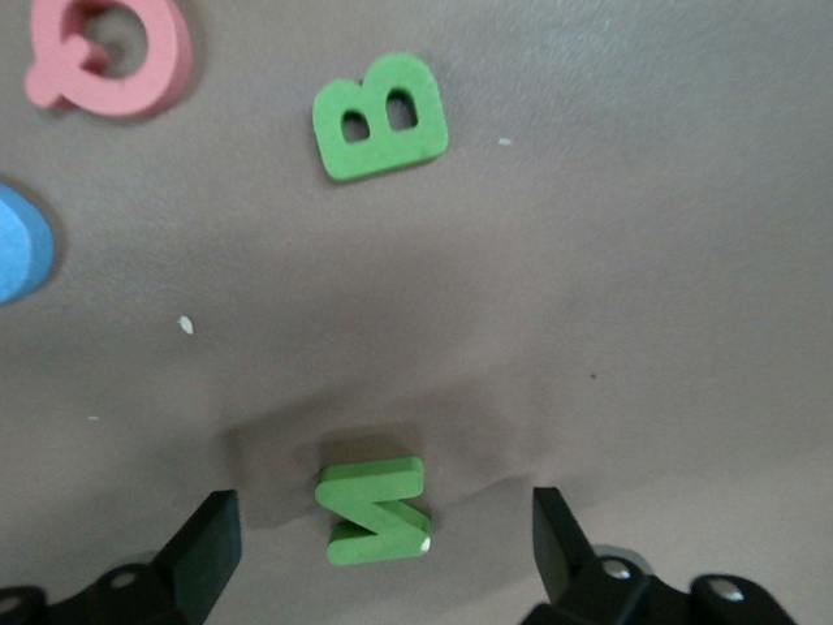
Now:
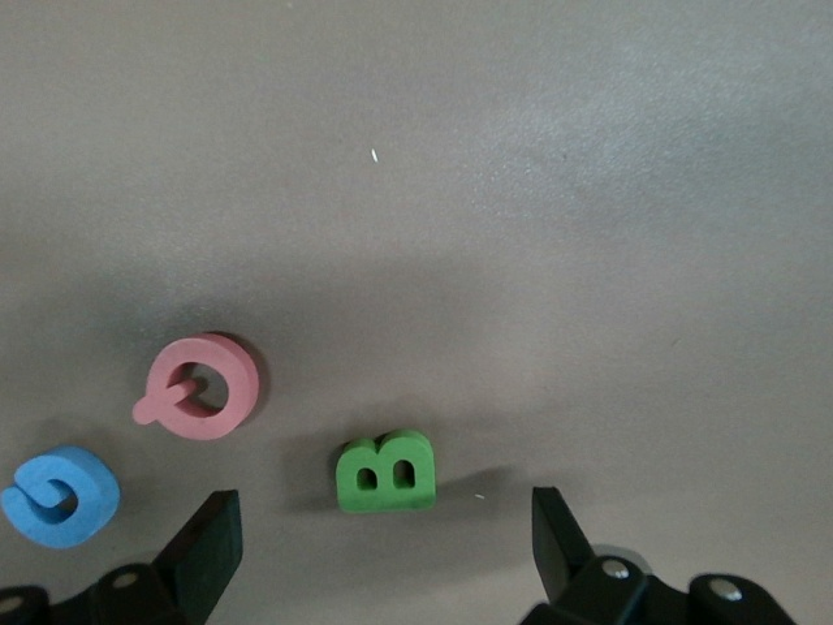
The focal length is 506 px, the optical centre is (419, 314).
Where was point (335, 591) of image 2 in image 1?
[348, 309]
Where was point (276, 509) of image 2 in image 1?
[252, 212]
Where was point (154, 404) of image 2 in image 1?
[49, 70]
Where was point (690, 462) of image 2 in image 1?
[767, 37]
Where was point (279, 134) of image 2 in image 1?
out of view
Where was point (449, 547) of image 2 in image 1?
[479, 219]
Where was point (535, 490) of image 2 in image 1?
on the gripper
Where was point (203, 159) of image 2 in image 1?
out of view
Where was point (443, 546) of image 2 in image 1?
[470, 219]
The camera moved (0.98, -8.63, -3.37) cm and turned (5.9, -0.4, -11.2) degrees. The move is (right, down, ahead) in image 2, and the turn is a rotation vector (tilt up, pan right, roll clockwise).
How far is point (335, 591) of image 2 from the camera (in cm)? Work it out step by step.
Same point in image 1: (348, 309)
Lens distortion: small
With the camera's turn undone = (348, 309) rotated by (-5.9, 0.4, 11.2) degrees = (349, 347)
Disparity in y = 347 - 591 = -244 px
Pixels from centre = 347 - 314 = 33 px
Depth = (focal length * move down - pixels from centre * move ahead) / disparity = (506 * (-8.63) - 33 * (-3.37)) / (-244) = (-4366.78 - (-111.21)) / (-244) = -4255.57 / (-244) = 17.4 cm
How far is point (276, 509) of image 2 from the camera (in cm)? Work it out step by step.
Same point in image 1: (252, 212)
Lens distortion: small
With the camera's turn undone = (252, 212) rotated by (-5.9, 0.4, 11.2) degrees = (276, 236)
Disparity in y = 236 - 509 = -273 px
Pixels from centre = 236 - 314 = -78 px
Depth = (focal length * move down - pixels from centre * move ahead) / disparity = (506 * (-8.63) - (-78) * (-3.37)) / (-273) = (-4366.78 - 262.86) / (-273) = -4629.64 / (-273) = 17.0 cm
